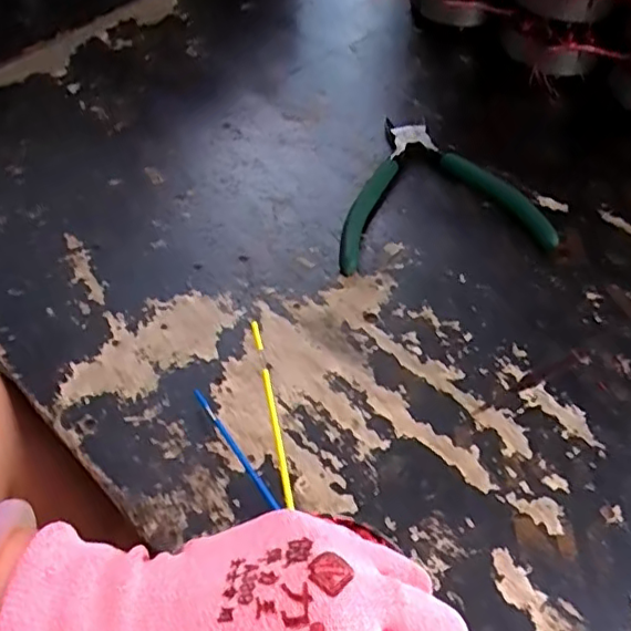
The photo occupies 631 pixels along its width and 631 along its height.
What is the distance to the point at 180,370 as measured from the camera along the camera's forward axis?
0.356 m

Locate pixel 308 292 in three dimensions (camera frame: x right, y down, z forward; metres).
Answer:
(-0.004, -0.014, 0.386)

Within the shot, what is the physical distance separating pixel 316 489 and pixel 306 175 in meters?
0.222

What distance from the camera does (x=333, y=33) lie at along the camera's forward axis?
0.538 m

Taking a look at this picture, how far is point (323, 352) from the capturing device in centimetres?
36.0

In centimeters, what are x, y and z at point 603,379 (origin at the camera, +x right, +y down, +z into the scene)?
(15.3, 3.4, 34.2)

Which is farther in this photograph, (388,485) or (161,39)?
(161,39)

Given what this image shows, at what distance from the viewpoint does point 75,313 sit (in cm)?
38.0

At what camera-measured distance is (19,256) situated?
0.407 meters

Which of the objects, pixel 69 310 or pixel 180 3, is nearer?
pixel 69 310

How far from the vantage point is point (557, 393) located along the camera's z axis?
338 mm

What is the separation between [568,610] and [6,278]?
35.4 cm

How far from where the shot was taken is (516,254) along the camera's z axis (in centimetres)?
40.1

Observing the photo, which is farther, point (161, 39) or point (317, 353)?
point (161, 39)

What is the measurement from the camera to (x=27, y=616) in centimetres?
20.1

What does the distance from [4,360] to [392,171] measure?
0.887 feet

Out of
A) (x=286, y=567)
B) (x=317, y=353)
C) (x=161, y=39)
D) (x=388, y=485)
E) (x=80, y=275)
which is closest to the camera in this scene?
(x=286, y=567)

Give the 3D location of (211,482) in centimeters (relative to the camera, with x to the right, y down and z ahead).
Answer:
(-5.0, 8.1, 31.5)

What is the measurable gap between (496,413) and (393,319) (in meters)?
0.079

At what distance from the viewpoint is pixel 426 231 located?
41.2 centimetres

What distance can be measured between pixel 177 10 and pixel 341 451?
0.441m

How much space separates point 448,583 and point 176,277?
0.229 m

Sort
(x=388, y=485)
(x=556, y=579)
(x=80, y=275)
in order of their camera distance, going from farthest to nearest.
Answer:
(x=80, y=275) → (x=388, y=485) → (x=556, y=579)
